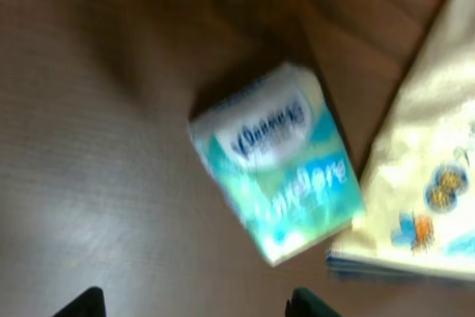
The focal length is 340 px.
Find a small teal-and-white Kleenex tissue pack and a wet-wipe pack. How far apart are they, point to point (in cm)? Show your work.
Small teal-and-white Kleenex tissue pack: pixel (266, 136), depth ≈ 12.4 cm
Wet-wipe pack: pixel (438, 229), depth ≈ 15.7 cm
Gap across the image ≈ 9.6 cm
Depth gap = 15.7 - 12.4 = 3.3 cm
Straight-line distance = sqrt(gap across the image^2 + depth gap^2) = sqrt(9.6^2 + 3.3^2) = 10.2 cm
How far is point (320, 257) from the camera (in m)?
0.20
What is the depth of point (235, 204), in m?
0.14
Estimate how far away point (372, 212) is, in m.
0.17
